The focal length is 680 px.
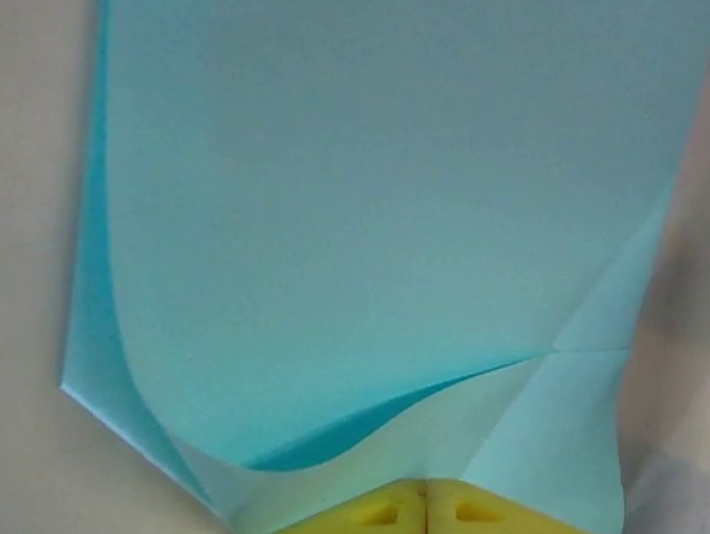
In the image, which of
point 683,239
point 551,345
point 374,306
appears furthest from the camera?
point 683,239

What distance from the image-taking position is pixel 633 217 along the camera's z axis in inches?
4.41

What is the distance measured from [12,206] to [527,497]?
0.094m

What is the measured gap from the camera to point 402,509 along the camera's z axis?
0.081 metres

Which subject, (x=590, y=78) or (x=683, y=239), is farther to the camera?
(x=683, y=239)

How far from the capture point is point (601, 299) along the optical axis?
0.369 feet

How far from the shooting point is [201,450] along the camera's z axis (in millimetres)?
69

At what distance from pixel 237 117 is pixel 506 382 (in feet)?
0.198

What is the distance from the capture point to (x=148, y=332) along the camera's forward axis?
0.208 ft

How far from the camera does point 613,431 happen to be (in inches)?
5.02

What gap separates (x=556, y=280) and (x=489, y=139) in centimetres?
2.8

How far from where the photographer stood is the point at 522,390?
4.14 inches

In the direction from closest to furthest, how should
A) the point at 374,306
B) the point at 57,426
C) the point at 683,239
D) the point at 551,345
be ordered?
1. the point at 57,426
2. the point at 374,306
3. the point at 551,345
4. the point at 683,239

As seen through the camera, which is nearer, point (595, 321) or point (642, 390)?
point (595, 321)

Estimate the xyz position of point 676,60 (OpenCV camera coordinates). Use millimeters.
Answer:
(54, -35, 108)

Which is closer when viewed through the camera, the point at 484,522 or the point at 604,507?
the point at 484,522

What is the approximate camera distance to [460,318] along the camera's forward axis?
0.302ft

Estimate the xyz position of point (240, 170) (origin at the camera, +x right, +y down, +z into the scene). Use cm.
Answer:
(-1.1, -0.9, 6.6)

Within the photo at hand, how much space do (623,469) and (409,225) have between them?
89 mm

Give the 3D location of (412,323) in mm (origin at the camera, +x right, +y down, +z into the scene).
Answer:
(8, 7, 87)

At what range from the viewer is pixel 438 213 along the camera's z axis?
0.085 meters

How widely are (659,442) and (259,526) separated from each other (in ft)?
0.352

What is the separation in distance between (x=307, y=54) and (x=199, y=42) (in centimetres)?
1.2
